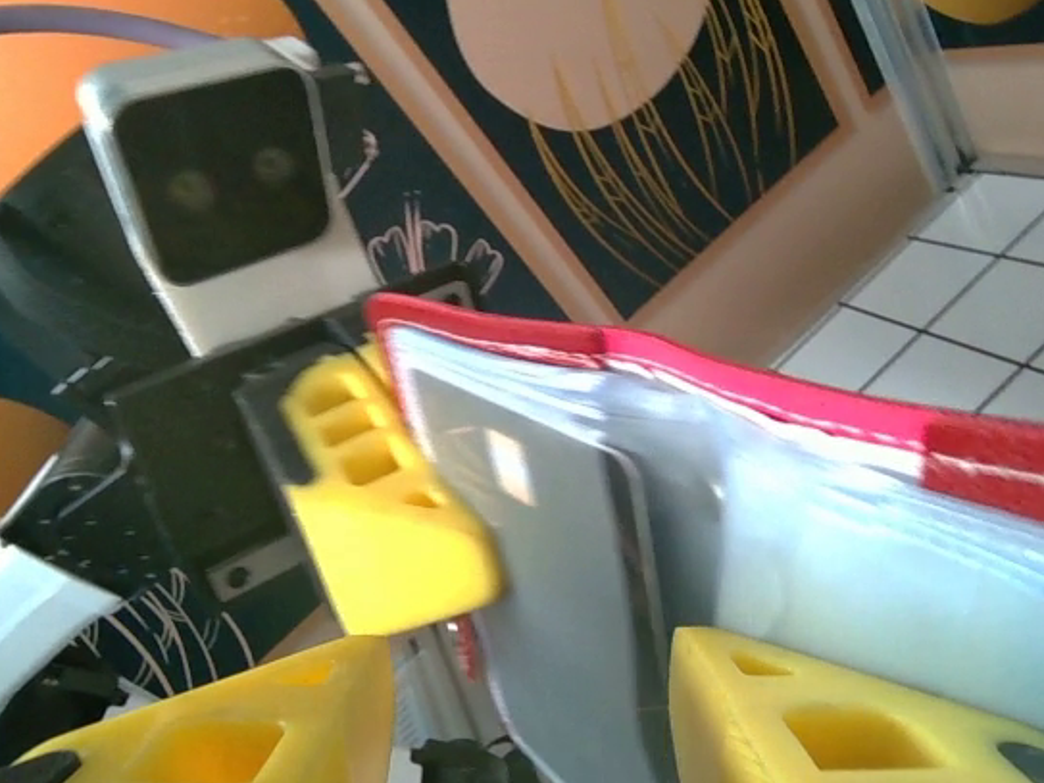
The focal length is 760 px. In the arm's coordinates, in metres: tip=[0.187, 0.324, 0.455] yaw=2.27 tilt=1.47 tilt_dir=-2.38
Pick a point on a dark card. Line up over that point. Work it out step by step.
Dark card: pixel (570, 595)
Spot straight below the gripper: (641, 772)
Gap right in the image ≈ 0.002 m
Gap up in the image ≈ 0.017 m
Image right, in the arm's axes = (cos(yaw), sin(yaw)) = (cos(2.27), sin(2.27)) = (-0.644, 0.765)
Image up, in the arm's axes = (-sin(yaw), cos(yaw)) = (-0.765, -0.644)
Move = gap right * image right + gap up * image up = 0.002 * (-0.644, 0.765) + 0.017 * (-0.765, -0.644) = (-0.014, -0.009) m
Goal = tip + move = (0.187, 0.324) + (-0.014, -0.009) = (0.173, 0.315) m
Length of the move = sqrt((-0.014)^2 + (-0.009)^2) = 0.017 m
Lined up to begin with (within 0.02 m)? 0.017 < 0.02, so yes
